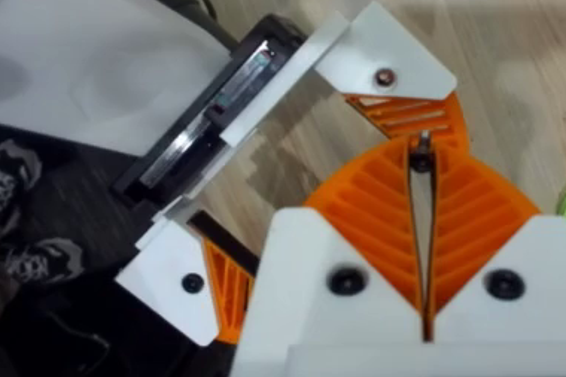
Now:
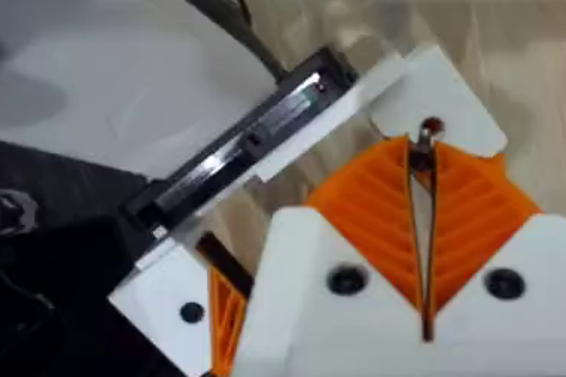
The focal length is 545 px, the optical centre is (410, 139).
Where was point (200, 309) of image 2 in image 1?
[199, 279]
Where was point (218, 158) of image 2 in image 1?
[189, 132]
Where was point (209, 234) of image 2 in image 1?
[202, 212]
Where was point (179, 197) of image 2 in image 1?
[160, 173]
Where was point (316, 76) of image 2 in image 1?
[265, 43]
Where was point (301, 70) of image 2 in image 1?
[250, 39]
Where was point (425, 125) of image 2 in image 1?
[377, 77]
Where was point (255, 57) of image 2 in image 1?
[208, 36]
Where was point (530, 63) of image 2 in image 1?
[500, 25]
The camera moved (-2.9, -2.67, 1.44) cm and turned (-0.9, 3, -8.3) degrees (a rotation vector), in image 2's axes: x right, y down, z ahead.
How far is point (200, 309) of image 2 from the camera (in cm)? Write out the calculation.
In image 1: (199, 279)
Lens distortion: small
Corrected for the turn = (199, 279) rotated by (0.9, -3, 8.3) degrees = (148, 238)
Shift in y = 238 - 309 = -71 px
Pixels from centre = 238 - 139 = 99 px
Depth = (focal length · move down - pixels from centre · move ahead) / shift = (545 · (-2.67) - 99 · 1.44) / (-71) = (-1455.15 - 142.56) / (-71) = -1597.71 / (-71) = 22.5 cm
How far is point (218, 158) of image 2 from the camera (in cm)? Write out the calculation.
In image 1: (189, 132)
Lens distortion: small
Corrected for the turn = (189, 132) rotated by (0.9, -3, 8.3) degrees = (159, 89)
Shift in y = 89 - 158 = -69 px
Pixels from centre = 89 - 139 = -50 px
Depth = (focal length · move down - pixels from centre · move ahead) / shift = (545 · (-2.67) - (-50) · 1.44) / (-69) = (-1455.15 - (-72)) / (-69) = -1383.15 / (-69) = 20.0 cm
